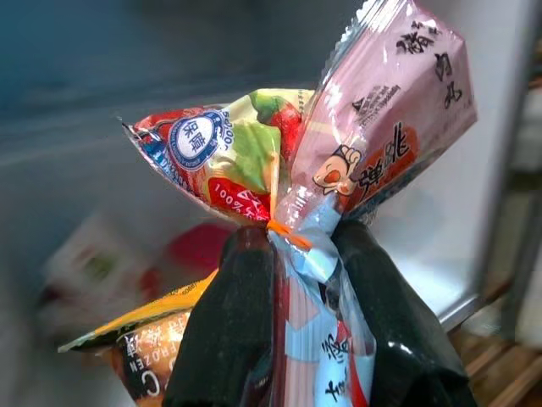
> Find the distance between the spot at (x=303, y=225) and the camera. Use centimetres. Format: JSON
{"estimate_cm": 7.9}
> 20 centimeters — is the spot at (x=332, y=292) closer than that to the camera? Format: JSON
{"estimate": true}
> How far does the camera sit from the spot at (x=349, y=345) (centimetres)? Format: JSON
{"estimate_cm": 6.1}
